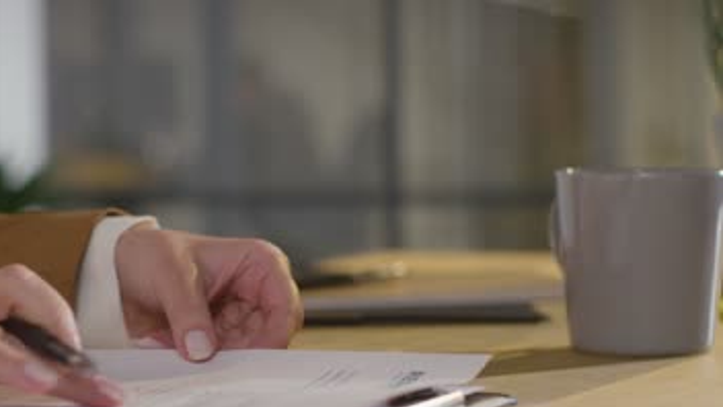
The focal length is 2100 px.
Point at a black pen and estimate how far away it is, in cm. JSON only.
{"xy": [46, 344], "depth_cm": 115.3}
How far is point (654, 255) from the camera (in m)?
1.443
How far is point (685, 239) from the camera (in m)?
1.442
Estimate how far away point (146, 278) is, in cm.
149.9
